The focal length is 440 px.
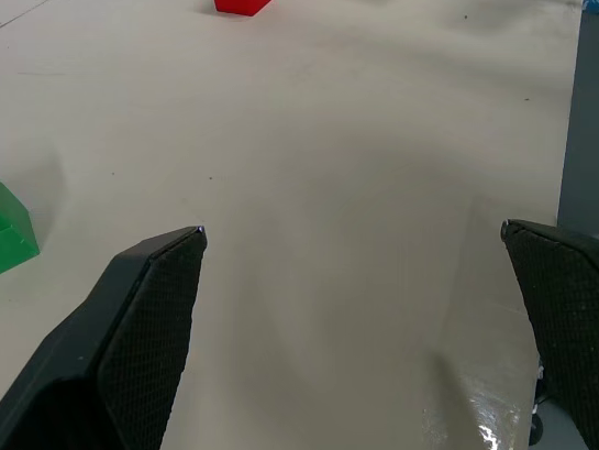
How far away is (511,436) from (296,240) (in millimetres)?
95

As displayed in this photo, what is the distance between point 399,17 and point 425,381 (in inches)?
9.03

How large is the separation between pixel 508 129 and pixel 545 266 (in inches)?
5.33

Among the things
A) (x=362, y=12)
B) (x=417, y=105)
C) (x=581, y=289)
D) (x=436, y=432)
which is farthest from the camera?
(x=362, y=12)

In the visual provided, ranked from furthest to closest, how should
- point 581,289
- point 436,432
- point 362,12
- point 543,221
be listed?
point 362,12
point 543,221
point 436,432
point 581,289

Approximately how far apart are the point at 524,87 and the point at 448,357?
0.504 feet

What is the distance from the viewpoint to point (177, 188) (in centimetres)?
19.8

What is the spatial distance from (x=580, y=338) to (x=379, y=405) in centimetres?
7.1

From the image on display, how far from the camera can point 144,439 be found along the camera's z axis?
2.68 inches

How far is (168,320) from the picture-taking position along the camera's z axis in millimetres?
79

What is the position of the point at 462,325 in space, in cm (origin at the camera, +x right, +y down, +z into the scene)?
(5.4, 3.3, 14.1)

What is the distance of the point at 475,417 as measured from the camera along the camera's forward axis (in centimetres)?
12.3

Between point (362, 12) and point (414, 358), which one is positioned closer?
point (414, 358)

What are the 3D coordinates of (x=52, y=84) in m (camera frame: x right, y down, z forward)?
(-0.155, -0.088, 0.271)

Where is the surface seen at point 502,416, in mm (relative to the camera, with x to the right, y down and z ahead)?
(59, 56, 123)

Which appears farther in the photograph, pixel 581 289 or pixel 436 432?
pixel 436 432

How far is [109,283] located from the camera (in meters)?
0.07

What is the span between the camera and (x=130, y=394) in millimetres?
65

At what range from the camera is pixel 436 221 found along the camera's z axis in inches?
6.62

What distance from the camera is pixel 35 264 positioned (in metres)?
0.18

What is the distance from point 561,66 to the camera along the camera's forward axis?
22.2 cm

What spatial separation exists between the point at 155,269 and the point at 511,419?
0.360ft

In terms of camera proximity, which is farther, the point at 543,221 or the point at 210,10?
the point at 210,10
